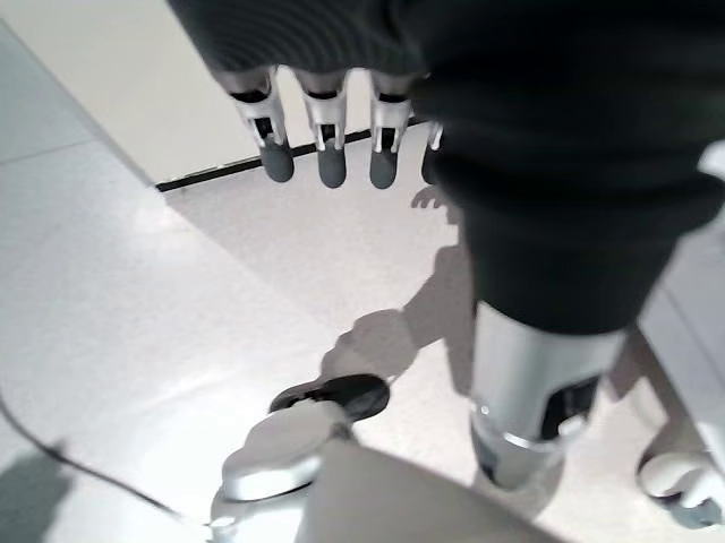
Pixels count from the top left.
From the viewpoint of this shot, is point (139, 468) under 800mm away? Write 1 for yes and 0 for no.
1

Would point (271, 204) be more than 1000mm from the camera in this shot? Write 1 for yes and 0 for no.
0

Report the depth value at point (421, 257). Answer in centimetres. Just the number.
62.6

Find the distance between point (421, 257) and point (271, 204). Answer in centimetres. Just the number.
29.5

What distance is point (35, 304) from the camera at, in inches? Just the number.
22.8

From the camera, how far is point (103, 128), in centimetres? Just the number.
48.5

